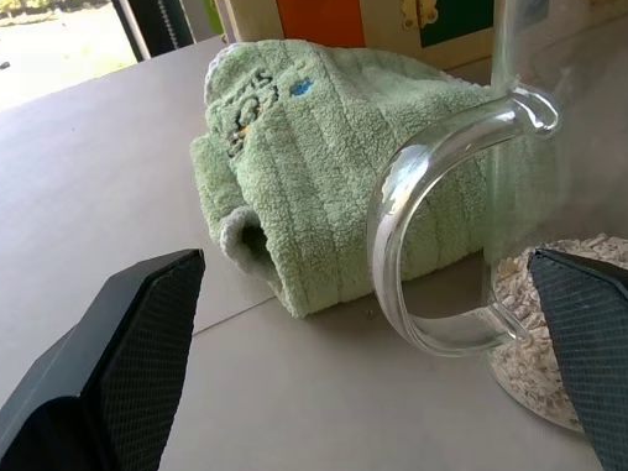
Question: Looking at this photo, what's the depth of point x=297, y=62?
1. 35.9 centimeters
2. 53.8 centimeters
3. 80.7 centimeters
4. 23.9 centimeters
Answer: 4.

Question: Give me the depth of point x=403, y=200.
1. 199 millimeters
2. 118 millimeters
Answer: 2.

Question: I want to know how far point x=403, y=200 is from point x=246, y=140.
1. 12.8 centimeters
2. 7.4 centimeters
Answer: 1.

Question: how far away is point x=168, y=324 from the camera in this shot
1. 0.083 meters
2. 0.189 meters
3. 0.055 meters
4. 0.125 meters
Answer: 1.

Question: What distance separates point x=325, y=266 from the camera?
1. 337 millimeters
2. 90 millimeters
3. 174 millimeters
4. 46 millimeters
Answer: 3.

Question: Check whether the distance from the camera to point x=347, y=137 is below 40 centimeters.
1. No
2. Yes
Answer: 2.

